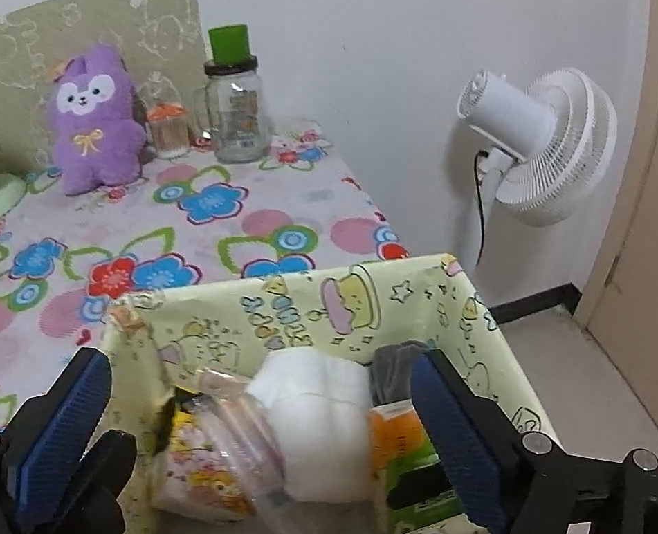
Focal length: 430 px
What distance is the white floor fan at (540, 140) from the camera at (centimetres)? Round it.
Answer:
I'd estimate 62 centimetres.
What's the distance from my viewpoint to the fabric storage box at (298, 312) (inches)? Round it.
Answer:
Estimated at 9 inches.
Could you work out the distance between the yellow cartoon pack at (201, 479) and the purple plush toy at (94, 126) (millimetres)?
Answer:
Close to 492 millimetres.
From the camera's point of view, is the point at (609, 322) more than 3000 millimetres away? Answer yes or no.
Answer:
no
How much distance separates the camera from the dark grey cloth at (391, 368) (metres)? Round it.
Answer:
I'd say 0.23 metres.
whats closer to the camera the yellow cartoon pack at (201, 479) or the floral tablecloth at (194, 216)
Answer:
The yellow cartoon pack is nearer the lens.
